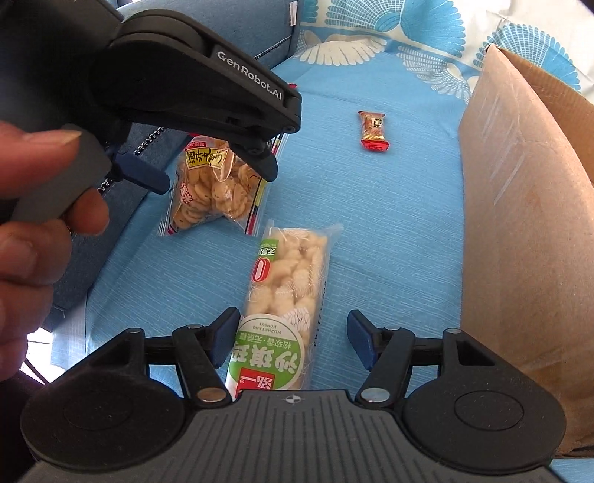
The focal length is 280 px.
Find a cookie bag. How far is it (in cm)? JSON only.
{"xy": [277, 333], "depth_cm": 12.2}
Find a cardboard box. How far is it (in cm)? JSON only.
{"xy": [514, 129], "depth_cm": 12.9}
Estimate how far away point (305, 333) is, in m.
0.12
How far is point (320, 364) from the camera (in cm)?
15.7
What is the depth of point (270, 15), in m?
0.32
